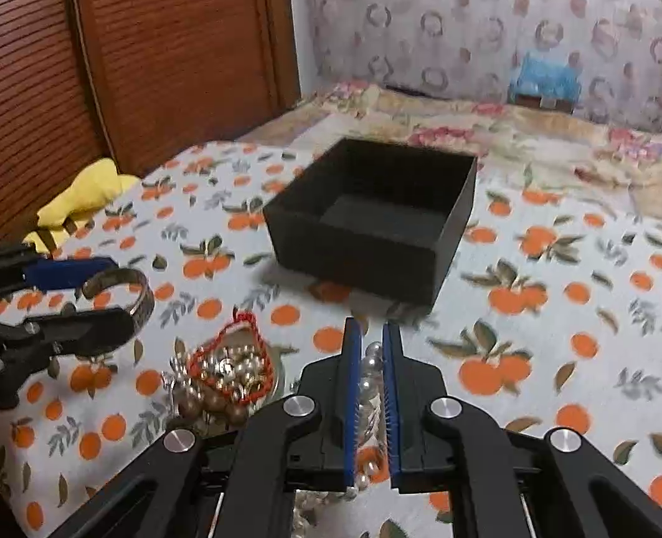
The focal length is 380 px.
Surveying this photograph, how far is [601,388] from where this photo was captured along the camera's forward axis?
0.603 ft

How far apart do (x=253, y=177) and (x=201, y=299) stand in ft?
0.617

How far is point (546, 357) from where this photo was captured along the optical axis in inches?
8.30

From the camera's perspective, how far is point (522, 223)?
1.011 ft

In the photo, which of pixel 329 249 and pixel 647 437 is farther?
pixel 329 249

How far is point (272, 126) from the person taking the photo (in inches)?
46.21

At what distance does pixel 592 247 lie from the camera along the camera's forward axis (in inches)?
10.71

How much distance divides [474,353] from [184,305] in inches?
8.56

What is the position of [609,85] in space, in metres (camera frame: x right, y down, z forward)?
(1.403, -0.917, 1.405)

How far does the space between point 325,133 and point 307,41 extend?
1364 millimetres

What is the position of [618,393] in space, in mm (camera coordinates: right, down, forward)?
(172, 81, 178)

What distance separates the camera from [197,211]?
0.392 meters

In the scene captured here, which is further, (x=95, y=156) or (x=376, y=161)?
(x=95, y=156)

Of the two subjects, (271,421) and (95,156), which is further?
(95,156)

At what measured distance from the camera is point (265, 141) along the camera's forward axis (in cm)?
107.7

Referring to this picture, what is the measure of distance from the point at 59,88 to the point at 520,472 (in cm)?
105.6

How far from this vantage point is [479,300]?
0.255 metres
